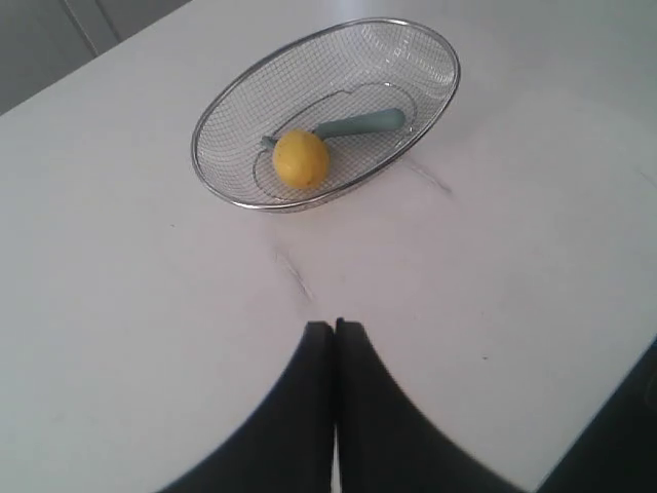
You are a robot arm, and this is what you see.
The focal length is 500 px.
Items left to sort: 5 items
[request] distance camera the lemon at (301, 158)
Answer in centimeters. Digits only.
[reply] 49.9
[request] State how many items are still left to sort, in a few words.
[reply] 5 items
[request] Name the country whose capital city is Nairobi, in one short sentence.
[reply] Nairobi is the capital of Kenya.
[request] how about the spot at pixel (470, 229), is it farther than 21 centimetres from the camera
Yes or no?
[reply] yes
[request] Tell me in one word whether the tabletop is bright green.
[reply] No
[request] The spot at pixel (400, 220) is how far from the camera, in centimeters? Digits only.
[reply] 50.8
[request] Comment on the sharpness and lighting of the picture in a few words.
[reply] Slightly soft, with muted, even lighting.
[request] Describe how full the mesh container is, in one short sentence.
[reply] It is mostly empty, with only a few things in it.
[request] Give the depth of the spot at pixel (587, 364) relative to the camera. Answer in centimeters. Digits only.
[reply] 40.1
